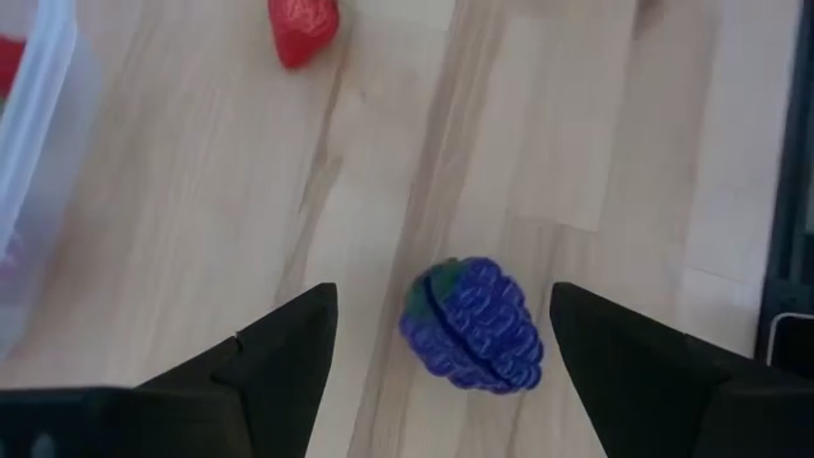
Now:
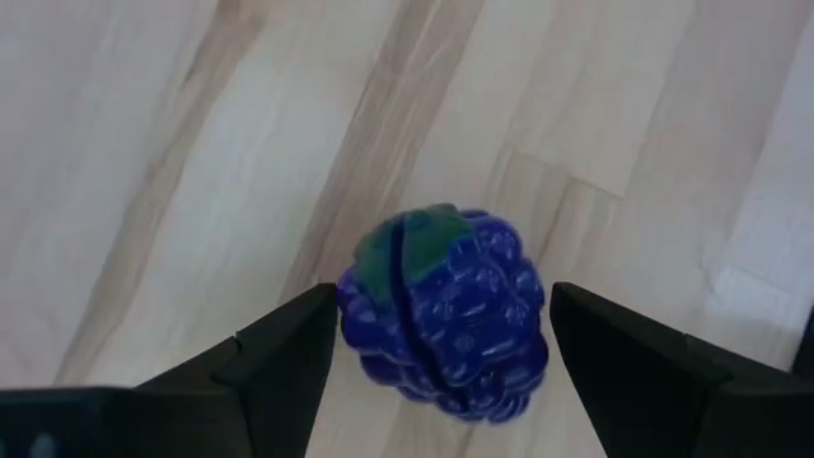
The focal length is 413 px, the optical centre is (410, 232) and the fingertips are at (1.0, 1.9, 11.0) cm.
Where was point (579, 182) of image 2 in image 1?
[564, 227]
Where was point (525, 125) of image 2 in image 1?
[519, 197]
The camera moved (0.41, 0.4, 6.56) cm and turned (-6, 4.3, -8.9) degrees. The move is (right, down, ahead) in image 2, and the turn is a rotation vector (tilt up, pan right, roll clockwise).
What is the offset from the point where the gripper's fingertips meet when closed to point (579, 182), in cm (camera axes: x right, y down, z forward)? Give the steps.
Same point in image 1: (564, 227)
Lens distortion: small
Without the rotation = (564, 227) rotated by (6, -4.3, 8.9) degrees = (532, 205)
Disparity in x = 532 − 579 = -47 px
Pixels from centre = 532 − 410 = 122 px
Depth = (focal length × move right − pixels from centre × move ahead) ÷ disparity = (413 × 0.41 − 122 × 6.56) ÷ (-47) = (169.33 − 800.32) ÷ (-47) = -630.99 ÷ (-47) = 13.4 cm
Right of the camera = (x − centre x) × depth ÷ focal length = (579 − 410) × 13.4 ÷ 413 = 5.5 cm
Down from the camera = (y − centre y) × depth ÷ focal length = (182 − 232) × 13.4 ÷ 413 = -1.6 cm
From the fingertips = (right, down, depth) − fingertips = (5.5, -1.6, 13.4) − (1.0, 1.9, 11.0) = (4.5, -3.5, 2.4) cm
Would the fingertips close on that exact spot? no
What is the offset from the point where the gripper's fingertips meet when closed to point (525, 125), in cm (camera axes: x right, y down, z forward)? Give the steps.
Same point in image 1: (519, 197)
Lens distortion: small
Without the rotation = (519, 197) rotated by (6, -4.3, 8.9) degrees = (495, 169)
Disparity in y = 169 − 125 = 44 px
Pixels from centre = 169 − 232 = -63 px
Depth = (focal length × move down − pixels from centre × move ahead) ÷ disparity = (413 × 0.4 − (-63) × 6.56) ÷ 44 = (165.2 − (-413.28)) ÷ 44 = 578.48 ÷ 44 = 13.1 cm
Right of the camera = (x − centre x) × depth ÷ focal length = (525 − 410) × 13.1 ÷ 413 = 3.6 cm
Down from the camera = (y − centre y) × depth ÷ focal length = (125 − 232) × 13.1 ÷ 413 = -3.4 cm
From the fingertips = (right, down, depth) − fingertips = (3.6, -3.4, 13.1) − (1.0, 1.9, 11.0) = (2.6, -5.3, 2.1) cm
Would the fingertips close on that exact spot? no
